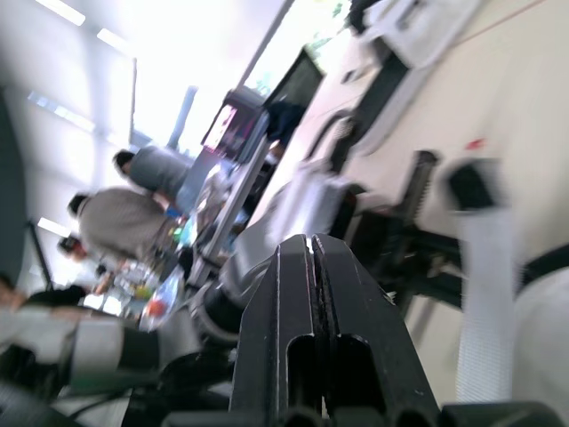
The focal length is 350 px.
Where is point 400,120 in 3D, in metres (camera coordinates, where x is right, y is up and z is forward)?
(0.126, 0.107, 0.385)

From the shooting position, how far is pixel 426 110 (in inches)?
13.78

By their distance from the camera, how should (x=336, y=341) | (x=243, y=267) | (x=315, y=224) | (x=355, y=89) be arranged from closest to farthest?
1. (x=336, y=341)
2. (x=315, y=224)
3. (x=243, y=267)
4. (x=355, y=89)

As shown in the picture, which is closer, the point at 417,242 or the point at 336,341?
the point at 336,341

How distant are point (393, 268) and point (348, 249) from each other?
0.11 m

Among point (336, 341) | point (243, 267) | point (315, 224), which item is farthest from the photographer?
point (243, 267)

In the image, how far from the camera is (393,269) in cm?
18.0

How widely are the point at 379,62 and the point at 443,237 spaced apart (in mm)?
325

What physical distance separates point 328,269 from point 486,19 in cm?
37.4

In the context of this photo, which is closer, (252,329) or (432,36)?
(252,329)

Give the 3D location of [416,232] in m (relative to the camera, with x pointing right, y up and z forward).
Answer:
(0.067, -0.008, 0.180)

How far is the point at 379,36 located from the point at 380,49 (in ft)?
0.12

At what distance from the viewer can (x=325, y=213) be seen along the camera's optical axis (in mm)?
166

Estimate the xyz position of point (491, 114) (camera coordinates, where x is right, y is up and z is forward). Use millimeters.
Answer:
(156, 78, 262)

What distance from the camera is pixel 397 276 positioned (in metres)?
0.18

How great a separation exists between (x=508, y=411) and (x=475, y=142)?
25.3 centimetres

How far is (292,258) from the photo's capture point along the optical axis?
3.11 inches

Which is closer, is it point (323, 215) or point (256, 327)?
point (256, 327)

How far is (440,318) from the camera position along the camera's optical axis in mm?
208

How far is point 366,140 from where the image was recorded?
0.39 m

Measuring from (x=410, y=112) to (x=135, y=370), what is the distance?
37.7cm

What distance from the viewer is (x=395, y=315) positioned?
0.07 m

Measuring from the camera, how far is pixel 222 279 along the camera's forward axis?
29.3cm
